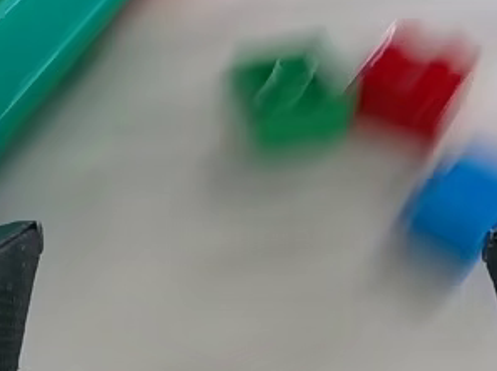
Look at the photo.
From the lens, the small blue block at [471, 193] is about 19 cm away.
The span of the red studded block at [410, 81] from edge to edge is 3 cm.
